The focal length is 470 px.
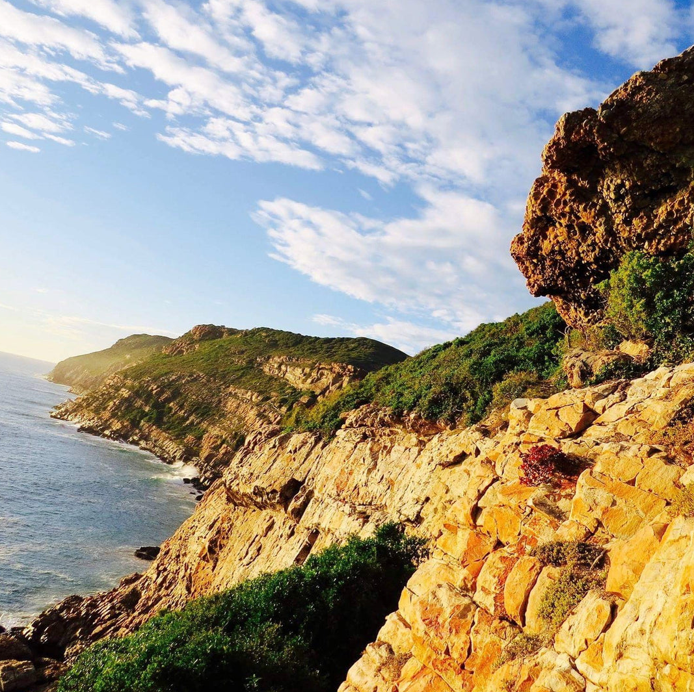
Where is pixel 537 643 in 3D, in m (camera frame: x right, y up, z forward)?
(3.42, -5.36, 8.46)

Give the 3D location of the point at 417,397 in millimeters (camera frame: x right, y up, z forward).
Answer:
(4435, -3302, 29687)

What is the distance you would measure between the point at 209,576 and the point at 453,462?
68.1 ft

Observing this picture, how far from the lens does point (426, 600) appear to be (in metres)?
10.9

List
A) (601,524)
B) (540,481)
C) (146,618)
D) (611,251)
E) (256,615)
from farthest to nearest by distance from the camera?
1. (146,618)
2. (611,251)
3. (256,615)
4. (540,481)
5. (601,524)

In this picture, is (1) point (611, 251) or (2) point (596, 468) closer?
(2) point (596, 468)

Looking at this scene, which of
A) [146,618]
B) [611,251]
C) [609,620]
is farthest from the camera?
[146,618]

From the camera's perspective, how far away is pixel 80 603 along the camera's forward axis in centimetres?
3088

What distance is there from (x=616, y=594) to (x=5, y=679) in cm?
2598

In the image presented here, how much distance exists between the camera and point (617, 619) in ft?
23.8

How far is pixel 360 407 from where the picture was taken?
35.5 m

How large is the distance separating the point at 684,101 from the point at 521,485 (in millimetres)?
15883

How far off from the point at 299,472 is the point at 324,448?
7.66 feet

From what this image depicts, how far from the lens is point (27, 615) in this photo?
101ft

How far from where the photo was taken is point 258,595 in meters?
17.2

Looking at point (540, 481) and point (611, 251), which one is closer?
point (540, 481)

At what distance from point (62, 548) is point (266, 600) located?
34.4m

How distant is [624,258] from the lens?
1908 cm

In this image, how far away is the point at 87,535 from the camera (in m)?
45.8

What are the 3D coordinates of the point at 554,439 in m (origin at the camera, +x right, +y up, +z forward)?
(5.75, -2.61, 13.07)

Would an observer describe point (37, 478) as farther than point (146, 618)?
Yes

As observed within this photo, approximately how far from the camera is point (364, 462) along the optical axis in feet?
91.7

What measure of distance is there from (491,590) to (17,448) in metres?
82.9
